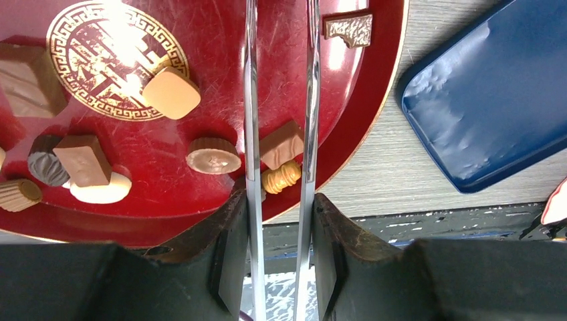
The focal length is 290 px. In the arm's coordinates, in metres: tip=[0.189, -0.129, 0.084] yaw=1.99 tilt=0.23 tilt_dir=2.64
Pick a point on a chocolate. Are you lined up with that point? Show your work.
Chocolate: pixel (79, 153)
Spot straight below the gripper: (260, 121)
Offset right in the picture ≈ -0.113 m
Offset up in the picture ≈ -0.001 m
Picture right, in the arm's axes = (cos(yaw), sin(yaw)) = (cos(1.99), sin(1.99)) = (-0.407, 0.913)
Picture up, in the arm's axes = (-sin(yaw), cos(yaw)) = (-0.913, -0.407)
Move = offset right × picture right + offset up × picture up = -0.113 × (-0.407, 0.913) + (-0.001) × (-0.913, -0.407) = (0.047, -0.103) m
Goal = tip + move = (0.189, -0.129) + (0.047, -0.103) = (0.236, -0.232) m
Length of the move = √(0.047² + (-0.103)²) = 0.113 m
Lined up (within 0.02 m)? 0.113 ≥ 0.02, so no
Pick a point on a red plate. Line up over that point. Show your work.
Red plate: pixel (115, 40)
Spot straight below the gripper: (260, 121)
Offset right in the picture ≈ -0.074 m
Offset up in the picture ≈ 0.060 m
Picture right, in the arm's axes = (cos(yaw), sin(yaw)) = (cos(1.99), sin(1.99)) = (-0.407, 0.913)
Picture up, in the arm's axes = (-sin(yaw), cos(yaw)) = (-0.913, -0.407)
Move = offset right × picture right + offset up × picture up = -0.074 × (-0.407, 0.913) + 0.060 × (-0.913, -0.407) = (-0.025, -0.092) m
Goal = tip + move = (0.189, -0.129) + (-0.025, -0.092) = (0.164, -0.221) m
Length of the move = √((-0.025)² + (-0.092)²) = 0.095 m
Lined up to begin with (within 0.02 m)? 0.095 ≥ 0.02, so no
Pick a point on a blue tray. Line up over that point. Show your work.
Blue tray: pixel (481, 95)
Spot straight below the gripper: (260, 121)
Offset right in the picture ≈ 0.168 m
Offset up in the picture ≈ 0.006 m
Picture right, in the arm's axes = (cos(yaw), sin(yaw)) = (cos(1.99), sin(1.99)) = (-0.407, 0.913)
Picture up, in the arm's axes = (-sin(yaw), cos(yaw)) = (-0.913, -0.407)
Move = offset right × picture right + offset up × picture up = 0.168 × (-0.407, 0.913) + 0.006 × (-0.913, -0.407) = (-0.074, 0.151) m
Goal = tip + move = (0.189, -0.129) + (-0.074, 0.151) = (0.115, 0.022) m
Length of the move = √((-0.074)² + 0.151²) = 0.168 m
Lined up to begin with (within 0.02 m)? 0.168 ≥ 0.02, so no
